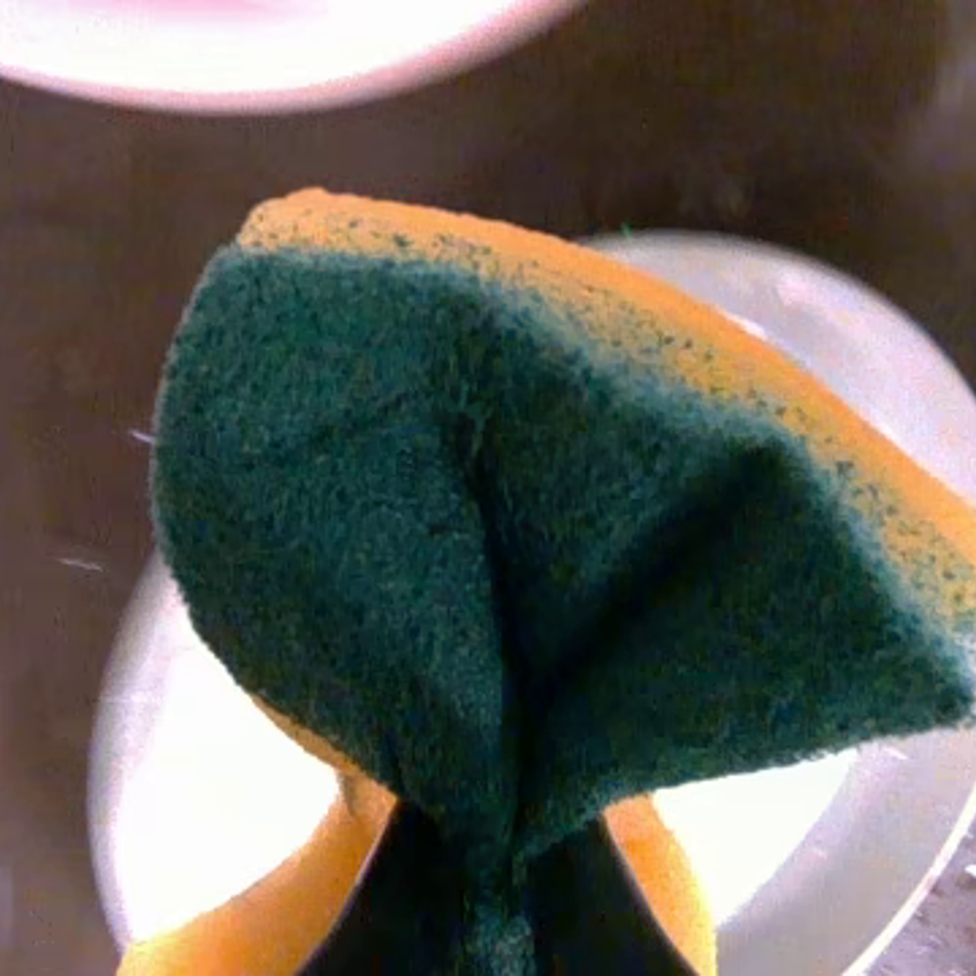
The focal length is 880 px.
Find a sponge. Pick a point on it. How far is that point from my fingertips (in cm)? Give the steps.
Where the fingertips would meet: at (495, 801), depth: about 9.5 cm
Sponge: at (565, 559), depth: about 7.8 cm
Ahead = object depth - fingertip depth = 7.8 - 9.5 = -1.7 cm
Right of the fingertips: about 0.6 cm
Down from the fingertips: about -2.8 cm
Total distance = sqrt(ahead^2 + right^2 + down^2) = sqrt((-1.7)^2 + 0.6^2 + (-2.8)^2) = 3.3 cm
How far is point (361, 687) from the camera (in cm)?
7.8
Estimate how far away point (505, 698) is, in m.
0.079
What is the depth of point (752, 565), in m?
0.074
